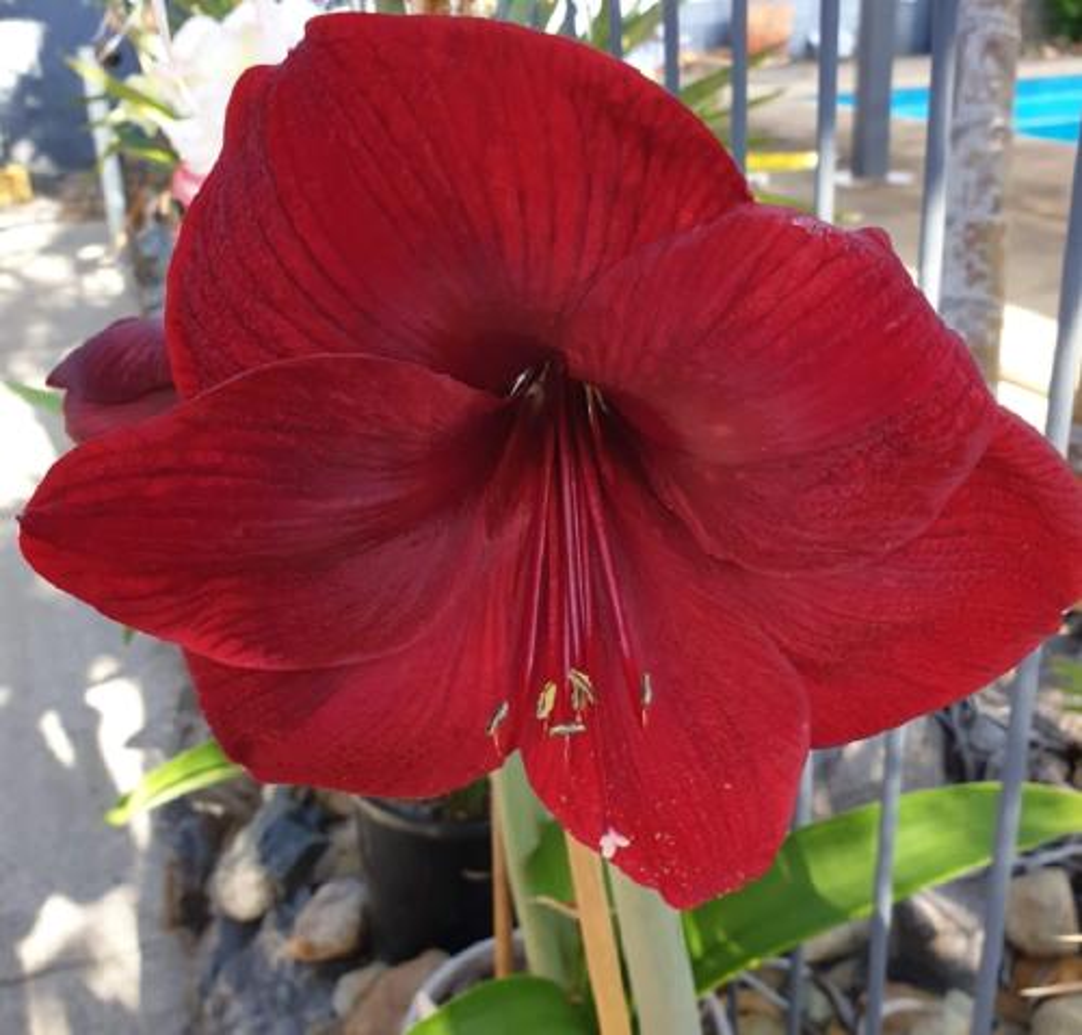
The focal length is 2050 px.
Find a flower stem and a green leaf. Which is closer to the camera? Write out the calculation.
Flower stem: at (516, 858), depth ≈ 55.8 cm
Green leaf: at (176, 780), depth ≈ 67.5 cm
Comparison: 55.8 < 67.5
Closer to the camera: flower stem
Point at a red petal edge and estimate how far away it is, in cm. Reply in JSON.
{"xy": [427, 195], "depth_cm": 33.7}
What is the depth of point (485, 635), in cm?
37.7
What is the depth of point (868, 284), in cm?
33.1
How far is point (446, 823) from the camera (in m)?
0.766
